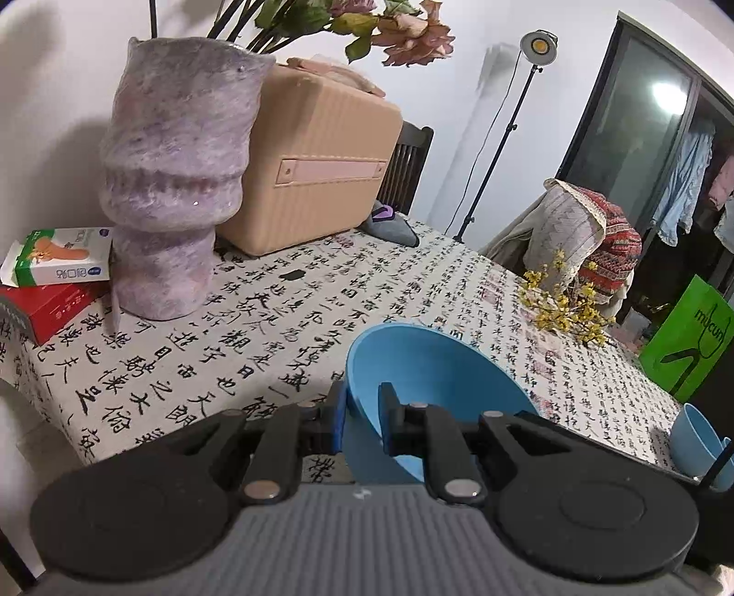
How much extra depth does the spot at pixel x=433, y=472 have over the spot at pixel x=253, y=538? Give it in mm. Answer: Around 21 mm deeper.
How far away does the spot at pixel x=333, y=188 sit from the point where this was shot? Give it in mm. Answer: It's about 467 mm away.
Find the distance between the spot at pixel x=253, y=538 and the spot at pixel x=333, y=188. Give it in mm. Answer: Around 470 mm.
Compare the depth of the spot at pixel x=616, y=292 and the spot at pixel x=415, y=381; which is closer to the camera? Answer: The spot at pixel x=415, y=381, by the look of it.
